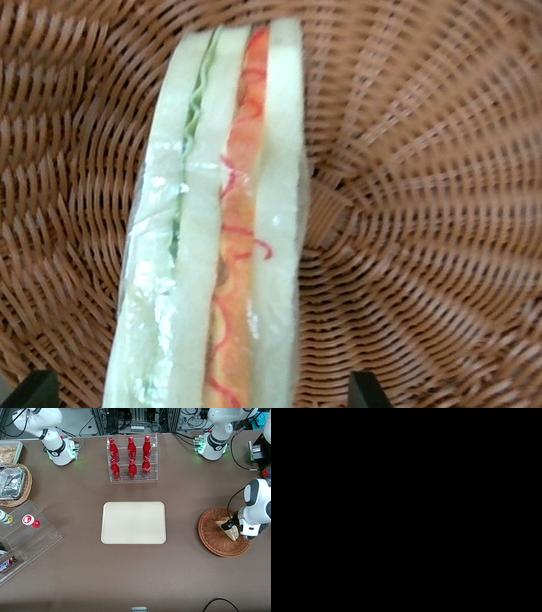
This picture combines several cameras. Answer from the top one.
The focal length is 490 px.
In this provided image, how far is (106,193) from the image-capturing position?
220 mm

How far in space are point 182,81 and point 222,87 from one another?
0.014m

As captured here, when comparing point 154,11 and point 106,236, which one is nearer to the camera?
point 154,11

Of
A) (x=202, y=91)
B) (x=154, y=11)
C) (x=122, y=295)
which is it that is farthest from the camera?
(x=154, y=11)

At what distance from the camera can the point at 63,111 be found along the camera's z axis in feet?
0.679

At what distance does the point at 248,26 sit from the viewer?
178 millimetres

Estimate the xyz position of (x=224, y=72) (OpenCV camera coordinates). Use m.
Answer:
(-0.015, -0.043, 0.161)

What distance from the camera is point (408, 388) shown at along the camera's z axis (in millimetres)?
239

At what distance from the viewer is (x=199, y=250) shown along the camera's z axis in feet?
0.444

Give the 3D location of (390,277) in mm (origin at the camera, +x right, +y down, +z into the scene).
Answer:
(53, 33, 224)

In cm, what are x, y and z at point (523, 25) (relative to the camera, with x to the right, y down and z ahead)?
(9.4, -6.7, 19.2)

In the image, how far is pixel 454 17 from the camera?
193 millimetres

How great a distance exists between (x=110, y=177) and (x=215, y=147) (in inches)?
3.55

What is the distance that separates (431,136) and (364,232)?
4.9 centimetres

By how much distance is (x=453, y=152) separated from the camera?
0.673ft

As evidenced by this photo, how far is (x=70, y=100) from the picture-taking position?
0.206 m

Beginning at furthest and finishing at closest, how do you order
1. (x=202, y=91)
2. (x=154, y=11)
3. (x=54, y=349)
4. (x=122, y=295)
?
(x=54, y=349), (x=154, y=11), (x=202, y=91), (x=122, y=295)

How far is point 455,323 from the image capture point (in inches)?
9.02

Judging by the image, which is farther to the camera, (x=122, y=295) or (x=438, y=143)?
(x=438, y=143)

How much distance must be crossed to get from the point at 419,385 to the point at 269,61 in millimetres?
169

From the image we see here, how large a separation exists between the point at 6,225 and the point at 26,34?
0.079 metres

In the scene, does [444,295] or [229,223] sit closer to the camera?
[229,223]

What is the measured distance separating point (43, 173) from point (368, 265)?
14.9cm
